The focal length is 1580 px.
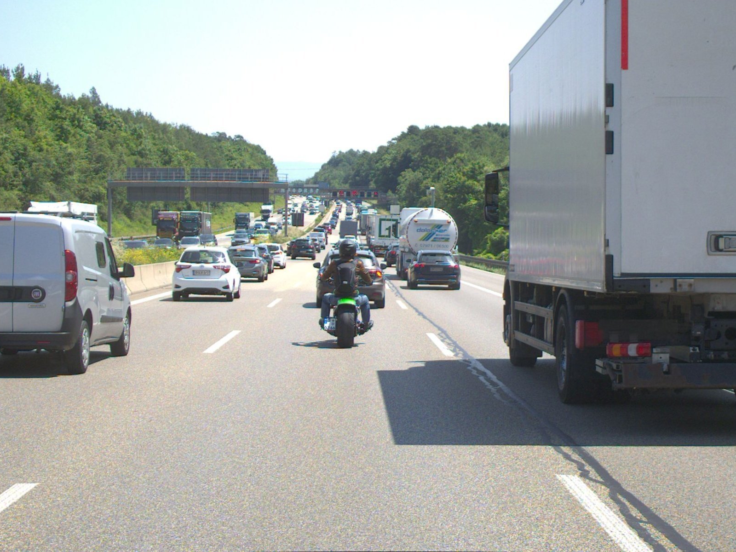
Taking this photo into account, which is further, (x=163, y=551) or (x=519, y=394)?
(x=519, y=394)

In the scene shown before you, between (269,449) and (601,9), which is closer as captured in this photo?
(269,449)

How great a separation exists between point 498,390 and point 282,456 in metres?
5.94

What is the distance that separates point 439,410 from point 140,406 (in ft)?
9.27

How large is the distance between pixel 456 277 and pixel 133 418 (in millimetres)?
44203

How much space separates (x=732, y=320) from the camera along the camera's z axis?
48.0ft

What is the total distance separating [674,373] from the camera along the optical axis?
40.2 ft

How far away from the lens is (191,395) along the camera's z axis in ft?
52.4

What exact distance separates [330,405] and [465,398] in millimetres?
1658

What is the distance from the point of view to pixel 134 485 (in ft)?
32.8

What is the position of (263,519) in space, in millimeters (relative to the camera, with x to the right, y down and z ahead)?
(-588, 1359, 8867)

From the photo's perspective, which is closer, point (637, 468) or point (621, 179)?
point (637, 468)

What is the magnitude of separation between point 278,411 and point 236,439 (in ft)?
7.20

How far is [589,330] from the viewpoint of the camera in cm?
1481

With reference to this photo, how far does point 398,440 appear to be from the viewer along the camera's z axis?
12.6 m

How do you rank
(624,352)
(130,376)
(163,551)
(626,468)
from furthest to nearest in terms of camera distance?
(130,376), (624,352), (626,468), (163,551)

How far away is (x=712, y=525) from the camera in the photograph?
874 cm

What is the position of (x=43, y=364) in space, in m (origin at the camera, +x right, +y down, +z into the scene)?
(-3.59, 0.98, 17.46)

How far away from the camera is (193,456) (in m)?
11.5

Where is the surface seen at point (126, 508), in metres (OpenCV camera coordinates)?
(-1.42, 1.36, 9.27)

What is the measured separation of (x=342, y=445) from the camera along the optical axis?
40.3 ft

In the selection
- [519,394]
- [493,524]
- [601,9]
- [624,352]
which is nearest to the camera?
[493,524]

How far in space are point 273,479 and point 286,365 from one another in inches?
385
